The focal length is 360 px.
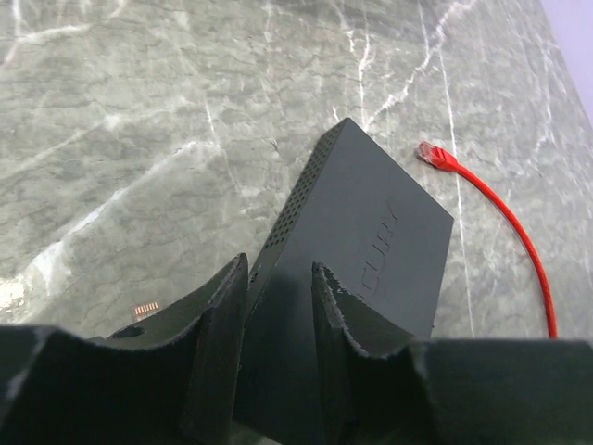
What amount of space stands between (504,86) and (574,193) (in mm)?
159

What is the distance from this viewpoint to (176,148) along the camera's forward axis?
0.556 ft

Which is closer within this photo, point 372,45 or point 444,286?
point 444,286

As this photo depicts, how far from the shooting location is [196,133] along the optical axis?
177 mm

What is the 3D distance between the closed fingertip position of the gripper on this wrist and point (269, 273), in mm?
9

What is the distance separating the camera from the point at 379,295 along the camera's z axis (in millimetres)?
183

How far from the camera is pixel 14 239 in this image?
0.127m

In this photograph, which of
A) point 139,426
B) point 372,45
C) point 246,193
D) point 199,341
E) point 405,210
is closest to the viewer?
point 139,426

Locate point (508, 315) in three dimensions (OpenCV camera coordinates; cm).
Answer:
(16.9, 7.2, 28.5)

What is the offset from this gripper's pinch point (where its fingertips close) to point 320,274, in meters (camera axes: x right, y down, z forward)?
(0.014, 0.000, -0.024)

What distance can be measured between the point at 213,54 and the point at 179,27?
0.021 meters

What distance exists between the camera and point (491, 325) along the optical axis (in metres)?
0.269

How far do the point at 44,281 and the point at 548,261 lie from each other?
0.400 m

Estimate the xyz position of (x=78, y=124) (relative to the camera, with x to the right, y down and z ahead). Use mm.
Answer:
(-90, -41, 148)

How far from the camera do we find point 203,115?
182 millimetres

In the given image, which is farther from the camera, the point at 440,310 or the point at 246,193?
the point at 440,310

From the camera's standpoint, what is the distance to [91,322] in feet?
0.435

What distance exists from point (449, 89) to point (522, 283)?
184 mm

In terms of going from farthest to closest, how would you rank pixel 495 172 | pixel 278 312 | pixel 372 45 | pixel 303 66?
pixel 495 172 > pixel 372 45 > pixel 303 66 > pixel 278 312

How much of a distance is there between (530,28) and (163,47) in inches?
22.19

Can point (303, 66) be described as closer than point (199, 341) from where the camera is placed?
No

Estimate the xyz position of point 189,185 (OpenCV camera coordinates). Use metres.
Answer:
(-0.049, -0.018, 0.168)

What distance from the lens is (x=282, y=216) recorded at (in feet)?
0.610

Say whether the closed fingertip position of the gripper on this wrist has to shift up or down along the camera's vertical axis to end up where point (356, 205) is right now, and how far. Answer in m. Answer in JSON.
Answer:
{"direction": "up", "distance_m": 0.028}

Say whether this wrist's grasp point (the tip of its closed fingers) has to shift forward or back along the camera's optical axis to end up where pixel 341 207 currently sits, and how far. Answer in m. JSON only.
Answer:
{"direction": "forward", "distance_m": 0.037}

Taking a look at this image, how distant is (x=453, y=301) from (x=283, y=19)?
222 millimetres

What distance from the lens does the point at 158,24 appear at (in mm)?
182
